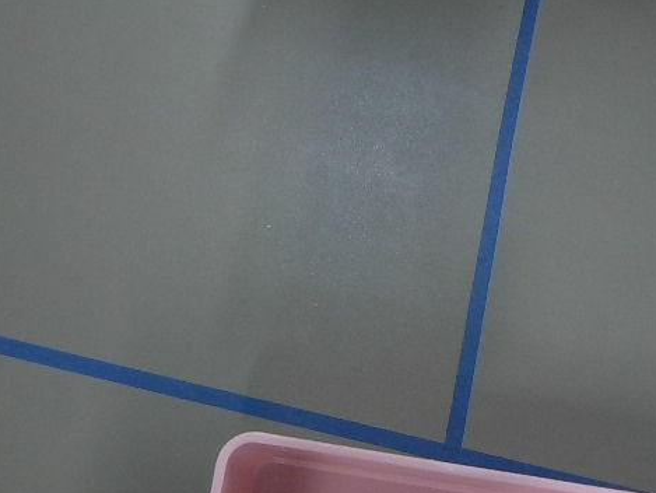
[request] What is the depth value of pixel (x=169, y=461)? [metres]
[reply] 0.362 m.
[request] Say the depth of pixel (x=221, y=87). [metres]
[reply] 0.436 m.
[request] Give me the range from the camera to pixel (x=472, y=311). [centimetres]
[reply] 39.7 cm.
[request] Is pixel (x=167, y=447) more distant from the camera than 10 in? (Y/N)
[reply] Y.
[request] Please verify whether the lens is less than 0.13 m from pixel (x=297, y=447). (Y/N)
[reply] N.
